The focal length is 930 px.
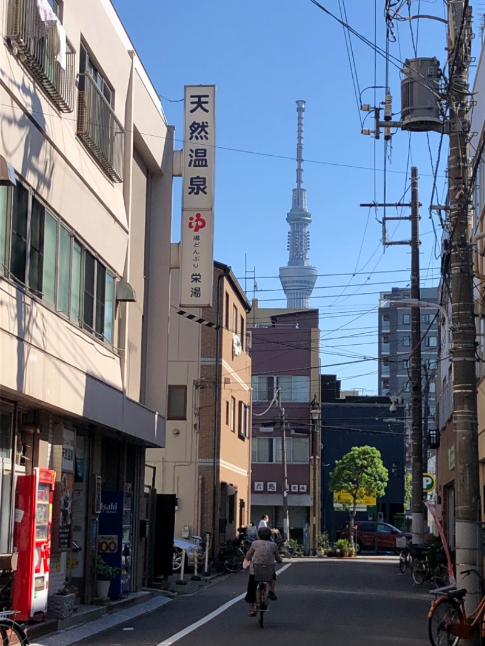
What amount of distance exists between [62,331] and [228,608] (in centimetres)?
708

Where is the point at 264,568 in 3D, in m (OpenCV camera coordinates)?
(0.37, 4.23, 16.03)

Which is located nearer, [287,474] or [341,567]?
[341,567]

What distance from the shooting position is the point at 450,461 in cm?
3384

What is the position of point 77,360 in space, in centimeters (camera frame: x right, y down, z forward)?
(-286, 66, 1614)

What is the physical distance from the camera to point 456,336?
540 inches

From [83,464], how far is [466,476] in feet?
26.0

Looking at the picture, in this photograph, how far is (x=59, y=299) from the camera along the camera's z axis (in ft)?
50.8

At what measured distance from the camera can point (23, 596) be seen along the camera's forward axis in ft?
43.7

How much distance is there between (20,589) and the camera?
13336 millimetres

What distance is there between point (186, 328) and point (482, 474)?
1604 cm

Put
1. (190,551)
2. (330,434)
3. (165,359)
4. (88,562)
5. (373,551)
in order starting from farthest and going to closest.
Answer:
(330,434) → (373,551) → (190,551) → (165,359) → (88,562)

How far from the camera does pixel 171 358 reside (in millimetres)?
36812

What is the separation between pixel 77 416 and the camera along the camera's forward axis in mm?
15914

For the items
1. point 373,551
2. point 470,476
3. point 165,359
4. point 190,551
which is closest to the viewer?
point 470,476

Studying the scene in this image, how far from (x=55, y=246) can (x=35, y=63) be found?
3.00 metres

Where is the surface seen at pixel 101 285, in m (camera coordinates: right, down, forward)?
(-2.77, -0.74, 18.31)

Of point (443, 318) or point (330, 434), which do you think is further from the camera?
point (330, 434)

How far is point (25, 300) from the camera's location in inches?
529

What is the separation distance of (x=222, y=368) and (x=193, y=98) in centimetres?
1638

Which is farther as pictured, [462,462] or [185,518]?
[185,518]

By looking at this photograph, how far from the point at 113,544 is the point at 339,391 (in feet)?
186

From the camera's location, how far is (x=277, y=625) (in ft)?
51.3
